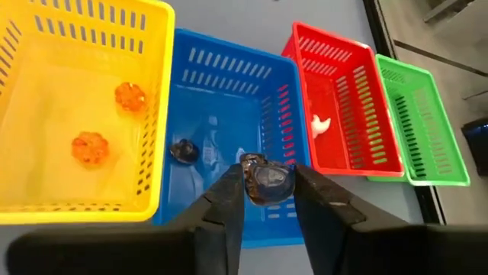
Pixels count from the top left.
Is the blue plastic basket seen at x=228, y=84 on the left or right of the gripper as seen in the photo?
left

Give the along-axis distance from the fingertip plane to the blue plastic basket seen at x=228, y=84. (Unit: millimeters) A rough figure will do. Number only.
146

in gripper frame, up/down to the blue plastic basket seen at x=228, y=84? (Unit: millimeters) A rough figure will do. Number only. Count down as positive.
-19

